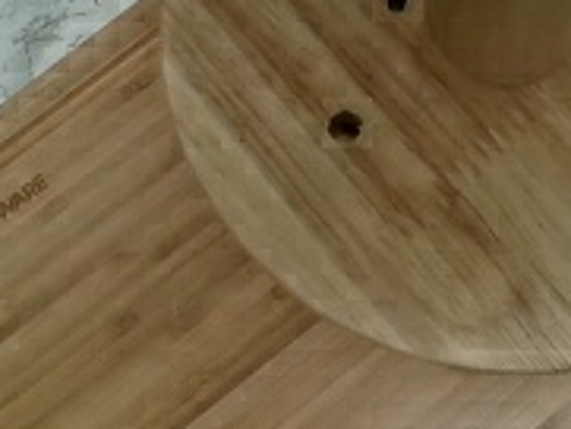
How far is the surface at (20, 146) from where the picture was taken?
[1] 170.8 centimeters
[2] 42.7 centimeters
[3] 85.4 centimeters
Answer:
[2] 42.7 centimeters
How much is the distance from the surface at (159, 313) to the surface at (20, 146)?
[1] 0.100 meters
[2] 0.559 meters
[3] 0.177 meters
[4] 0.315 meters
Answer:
[1] 0.100 meters
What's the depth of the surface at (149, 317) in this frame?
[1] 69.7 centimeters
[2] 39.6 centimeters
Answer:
[2] 39.6 centimeters
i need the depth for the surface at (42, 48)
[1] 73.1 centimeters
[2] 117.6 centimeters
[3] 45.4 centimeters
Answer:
[3] 45.4 centimeters
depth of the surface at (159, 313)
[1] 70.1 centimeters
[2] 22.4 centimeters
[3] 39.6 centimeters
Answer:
[3] 39.6 centimeters
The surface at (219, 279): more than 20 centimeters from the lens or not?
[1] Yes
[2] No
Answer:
[1] Yes
